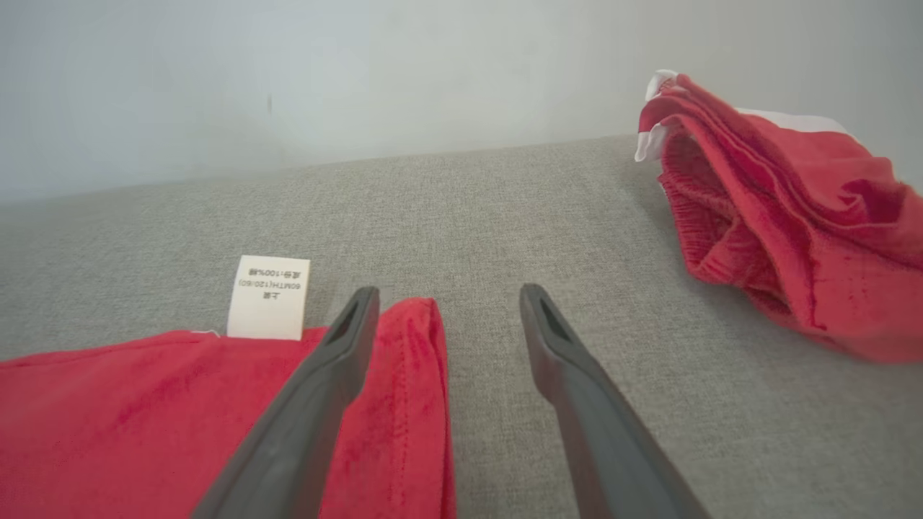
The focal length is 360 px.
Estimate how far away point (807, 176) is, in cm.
11.7
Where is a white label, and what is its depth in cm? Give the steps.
Pixel: (270, 282)
Endpoints: (264, 338), (272, 257)
Span in the image = √((272 - 264)² + (338 - 257)²) = 81 px
Physical span ≈ 3.2 cm
Depth = focal length × physical span / span in the image = 360 × 3.2 / 81 = 14.2 cm
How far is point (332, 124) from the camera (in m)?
0.39
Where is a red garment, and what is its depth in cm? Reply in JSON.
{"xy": [130, 415], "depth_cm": 12.3}
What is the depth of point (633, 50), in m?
0.35
